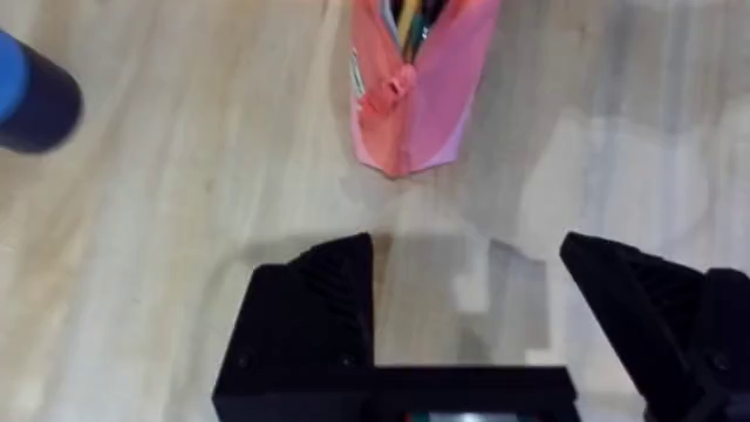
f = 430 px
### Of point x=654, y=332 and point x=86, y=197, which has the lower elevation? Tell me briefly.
The one that's lower is point x=86, y=197.

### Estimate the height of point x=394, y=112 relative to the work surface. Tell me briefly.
Relative to the work surface, the height of point x=394, y=112 is 76 millimetres.

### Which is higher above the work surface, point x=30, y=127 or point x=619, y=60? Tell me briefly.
The one that's higher is point x=30, y=127.

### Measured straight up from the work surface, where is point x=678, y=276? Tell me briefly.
Relative to the work surface, the height of point x=678, y=276 is 186 millimetres.

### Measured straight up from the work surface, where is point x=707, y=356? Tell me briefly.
Relative to the work surface, the height of point x=707, y=356 is 214 millimetres.

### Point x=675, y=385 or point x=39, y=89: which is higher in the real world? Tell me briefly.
The one that's higher is point x=675, y=385.

